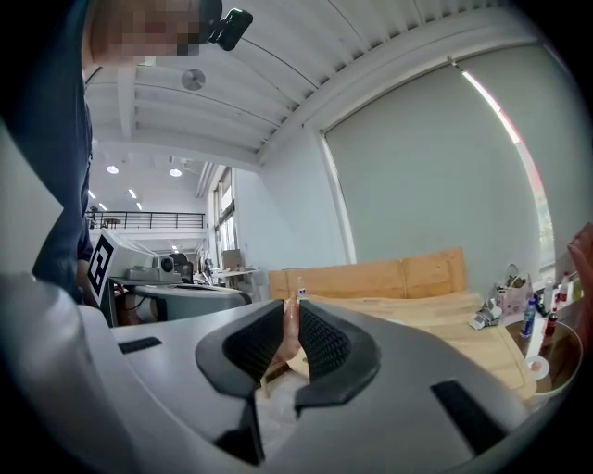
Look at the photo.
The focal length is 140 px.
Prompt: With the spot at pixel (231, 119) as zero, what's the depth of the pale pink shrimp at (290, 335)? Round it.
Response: My estimate is -1.4 m.

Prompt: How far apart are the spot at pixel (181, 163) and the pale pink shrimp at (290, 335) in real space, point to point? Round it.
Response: ~8.1 m

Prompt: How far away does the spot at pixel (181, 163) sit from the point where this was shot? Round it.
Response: Depth: 5.1 m.

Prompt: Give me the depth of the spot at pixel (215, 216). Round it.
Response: The spot at pixel (215, 216) sits about 6.9 m away.

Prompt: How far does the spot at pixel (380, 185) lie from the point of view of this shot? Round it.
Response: I'd say 1.2 m.

